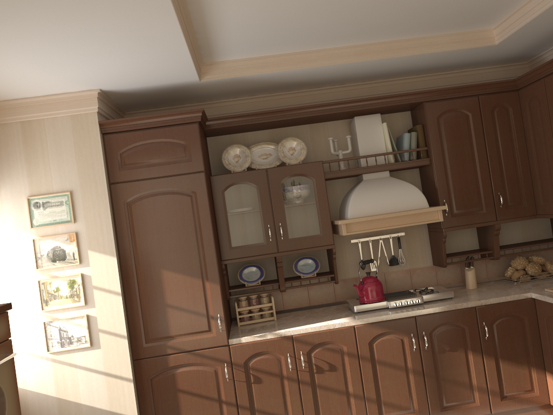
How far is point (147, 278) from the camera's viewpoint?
119 inches

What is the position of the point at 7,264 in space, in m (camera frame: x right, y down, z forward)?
(-1.65, 0.35, 2.94)

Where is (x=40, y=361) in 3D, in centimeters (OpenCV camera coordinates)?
(-144, 94, 293)

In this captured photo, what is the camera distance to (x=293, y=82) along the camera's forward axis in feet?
11.2

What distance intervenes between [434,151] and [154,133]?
1.96 meters

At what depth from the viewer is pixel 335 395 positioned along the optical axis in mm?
3064

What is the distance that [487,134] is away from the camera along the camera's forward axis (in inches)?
137

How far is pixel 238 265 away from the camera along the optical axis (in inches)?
144

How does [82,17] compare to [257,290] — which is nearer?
[82,17]

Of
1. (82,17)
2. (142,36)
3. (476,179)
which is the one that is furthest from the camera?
(476,179)

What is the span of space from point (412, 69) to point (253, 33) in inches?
55.8

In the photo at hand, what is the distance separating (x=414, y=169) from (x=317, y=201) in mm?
903

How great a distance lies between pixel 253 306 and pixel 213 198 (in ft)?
2.69

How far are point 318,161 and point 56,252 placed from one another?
182 centimetres

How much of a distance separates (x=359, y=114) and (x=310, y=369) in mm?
1856

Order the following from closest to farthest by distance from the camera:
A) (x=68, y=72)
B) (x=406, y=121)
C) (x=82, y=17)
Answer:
(x=82, y=17) < (x=68, y=72) < (x=406, y=121)

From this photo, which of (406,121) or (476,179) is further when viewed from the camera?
(406,121)

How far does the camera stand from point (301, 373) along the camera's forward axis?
10.0 feet

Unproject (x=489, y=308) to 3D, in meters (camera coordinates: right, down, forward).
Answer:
(1.39, 0.66, 3.13)

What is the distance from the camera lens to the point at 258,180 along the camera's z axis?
3367mm

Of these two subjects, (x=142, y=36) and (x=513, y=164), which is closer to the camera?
(x=142, y=36)

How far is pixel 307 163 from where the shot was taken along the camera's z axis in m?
3.39

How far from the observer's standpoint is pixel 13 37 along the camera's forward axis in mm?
2089
